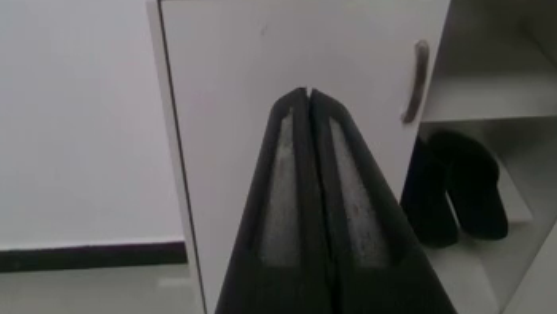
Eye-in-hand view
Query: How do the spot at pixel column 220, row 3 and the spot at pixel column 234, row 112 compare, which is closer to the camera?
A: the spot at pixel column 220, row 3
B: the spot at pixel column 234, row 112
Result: A: the spot at pixel column 220, row 3
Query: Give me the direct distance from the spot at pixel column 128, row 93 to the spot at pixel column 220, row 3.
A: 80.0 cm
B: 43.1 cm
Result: B: 43.1 cm
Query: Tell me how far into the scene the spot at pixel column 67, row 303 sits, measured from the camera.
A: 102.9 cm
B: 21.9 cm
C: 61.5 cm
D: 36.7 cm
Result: A: 102.9 cm
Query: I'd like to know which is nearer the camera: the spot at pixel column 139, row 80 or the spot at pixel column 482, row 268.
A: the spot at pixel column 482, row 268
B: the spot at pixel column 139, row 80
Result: B: the spot at pixel column 139, row 80
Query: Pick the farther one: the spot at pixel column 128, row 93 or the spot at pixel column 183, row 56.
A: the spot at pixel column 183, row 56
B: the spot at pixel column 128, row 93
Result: B: the spot at pixel column 128, row 93
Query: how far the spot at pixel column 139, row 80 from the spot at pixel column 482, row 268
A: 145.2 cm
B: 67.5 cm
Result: B: 67.5 cm
